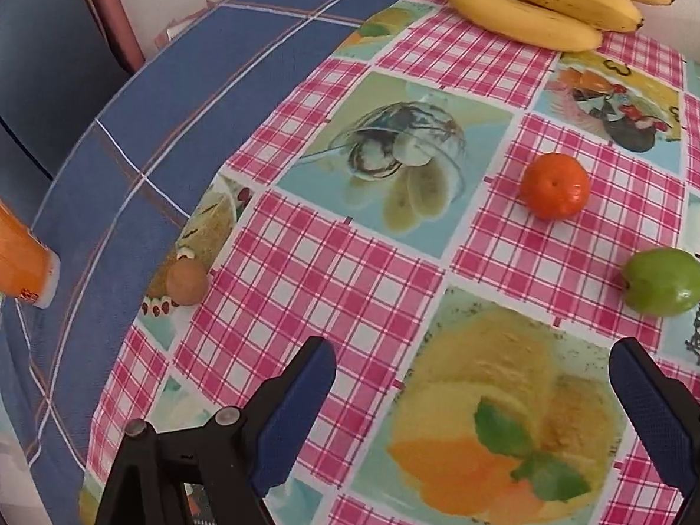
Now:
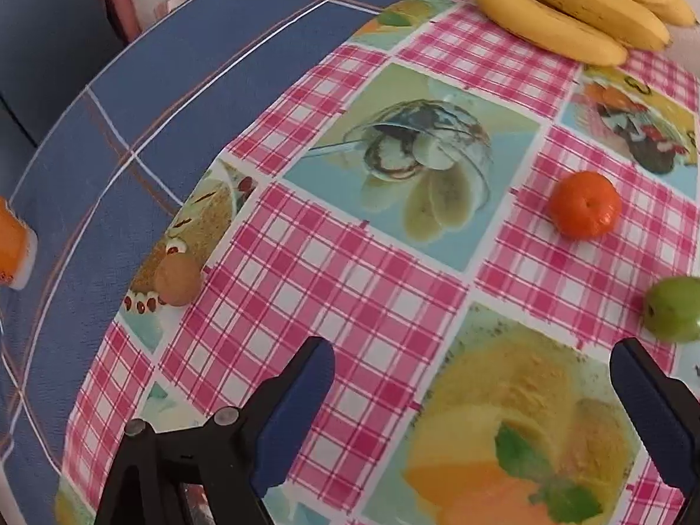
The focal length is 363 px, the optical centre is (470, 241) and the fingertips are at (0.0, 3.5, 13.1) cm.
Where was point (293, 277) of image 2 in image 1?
[287, 273]
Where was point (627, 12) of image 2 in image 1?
out of view
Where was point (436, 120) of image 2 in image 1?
[413, 120]
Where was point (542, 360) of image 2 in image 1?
[518, 337]
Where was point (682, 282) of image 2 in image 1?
[658, 253]
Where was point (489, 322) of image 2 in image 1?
[465, 303]
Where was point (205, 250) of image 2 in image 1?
[210, 255]
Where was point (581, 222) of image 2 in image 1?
[550, 202]
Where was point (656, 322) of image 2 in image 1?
[634, 296]
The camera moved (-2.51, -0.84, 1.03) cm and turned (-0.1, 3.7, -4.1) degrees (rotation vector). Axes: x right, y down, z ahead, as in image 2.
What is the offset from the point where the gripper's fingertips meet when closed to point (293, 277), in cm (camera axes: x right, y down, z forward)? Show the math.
Match in image 1: (287, 273)
Lens distortion: too large to triangulate
Estimated depth: about 16.2 cm
Right of the camera: about -8.7 cm
Down from the camera: about 1.8 cm
From the fingertips = (right, down, depth) - fingertips = (-8.7, 1.8, 16.2) - (0.0, 3.5, 13.1) = (-8.7, -1.7, 3.1) cm
Between the fingers? no
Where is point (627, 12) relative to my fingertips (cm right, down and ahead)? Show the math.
Match in image 1: out of view, so can't triangulate
Estimated depth: about 22.3 cm
Right of the camera: about 12.3 cm
Down from the camera: about -18.0 cm
From the fingertips = (right, down, depth) - fingertips = (12.3, -18.0, 22.3) - (0.0, 3.5, 13.1) = (12.3, -21.5, 9.2) cm
Between the fingers? no
